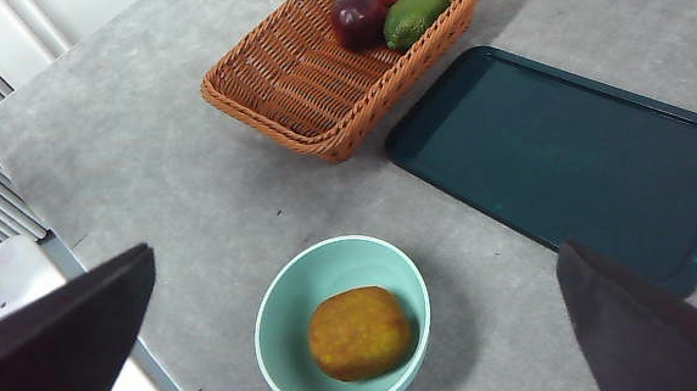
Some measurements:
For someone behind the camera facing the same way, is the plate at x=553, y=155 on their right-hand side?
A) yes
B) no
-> A
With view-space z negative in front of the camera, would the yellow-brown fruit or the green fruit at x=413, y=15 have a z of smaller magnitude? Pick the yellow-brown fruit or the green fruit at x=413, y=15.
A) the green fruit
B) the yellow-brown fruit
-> B
